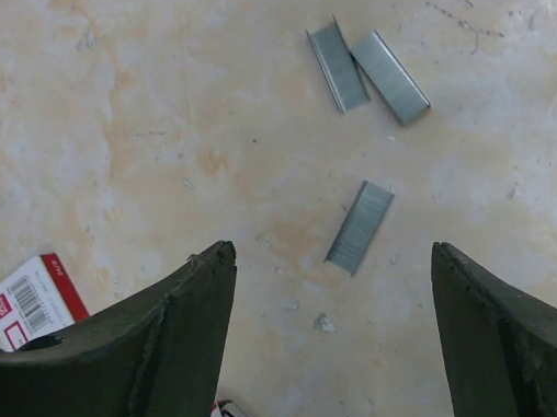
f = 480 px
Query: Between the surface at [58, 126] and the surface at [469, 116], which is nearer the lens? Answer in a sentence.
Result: Of the surface at [469, 116] and the surface at [58, 126], the lower depth value goes to the surface at [469, 116].
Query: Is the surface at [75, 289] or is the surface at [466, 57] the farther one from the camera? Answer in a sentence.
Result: Of the two, the surface at [75, 289] and the surface at [466, 57], the farther is the surface at [75, 289].
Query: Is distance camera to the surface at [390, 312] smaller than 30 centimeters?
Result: Yep
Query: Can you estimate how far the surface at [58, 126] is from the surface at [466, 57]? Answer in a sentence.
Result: From the surface at [466, 57] to the surface at [58, 126] it is 19.1 centimeters.
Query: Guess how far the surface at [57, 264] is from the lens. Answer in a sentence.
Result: In this image, the depth of the surface at [57, 264] is roughly 23.9 centimeters.
